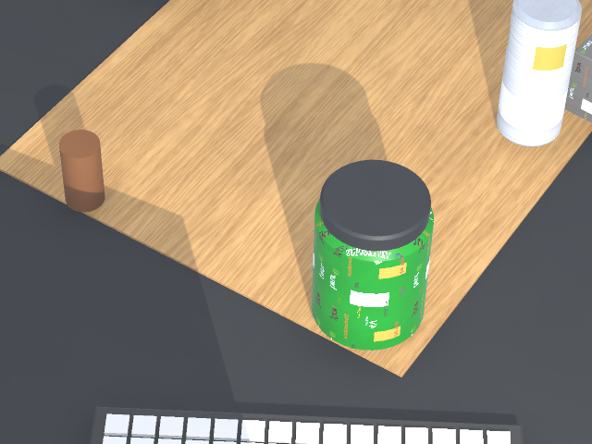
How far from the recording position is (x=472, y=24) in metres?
1.54

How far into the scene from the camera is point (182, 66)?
4.926ft

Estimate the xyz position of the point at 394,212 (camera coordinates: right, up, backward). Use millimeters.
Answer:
(68, 7, -1221)

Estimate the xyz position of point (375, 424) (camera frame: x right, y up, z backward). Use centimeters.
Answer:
(5.5, -14.2, -123.8)

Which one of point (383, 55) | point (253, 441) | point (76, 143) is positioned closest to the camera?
point (253, 441)

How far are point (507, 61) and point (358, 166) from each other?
20.9 cm

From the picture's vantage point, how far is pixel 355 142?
1.44 m

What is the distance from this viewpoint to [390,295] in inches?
49.07

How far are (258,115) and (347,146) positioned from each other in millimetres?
81

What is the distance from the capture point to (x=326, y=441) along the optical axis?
4.012 feet

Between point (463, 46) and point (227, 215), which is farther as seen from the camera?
point (463, 46)

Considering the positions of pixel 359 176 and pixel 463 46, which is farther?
pixel 463 46

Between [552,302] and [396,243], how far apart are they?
0.18m

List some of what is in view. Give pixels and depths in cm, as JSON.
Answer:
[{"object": "cylinder", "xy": [81, 170], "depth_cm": 135.1}, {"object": "jar", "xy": [371, 254], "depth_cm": 121.7}]

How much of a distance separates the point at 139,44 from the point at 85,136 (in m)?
0.18

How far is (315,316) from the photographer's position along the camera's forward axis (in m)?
1.30

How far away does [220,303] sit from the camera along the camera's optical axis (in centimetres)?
132.7

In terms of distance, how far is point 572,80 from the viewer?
1.45 meters
